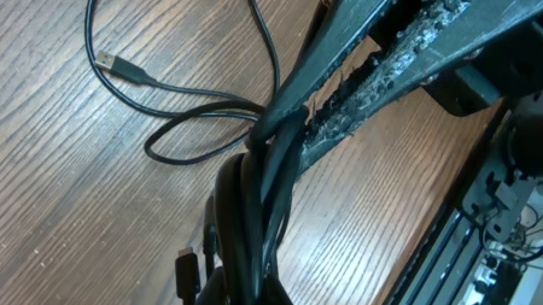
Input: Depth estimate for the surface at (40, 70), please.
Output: Approximately 29.1 cm.
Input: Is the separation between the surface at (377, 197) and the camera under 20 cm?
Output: No
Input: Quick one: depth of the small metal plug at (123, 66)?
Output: It's about 31.1 cm away.
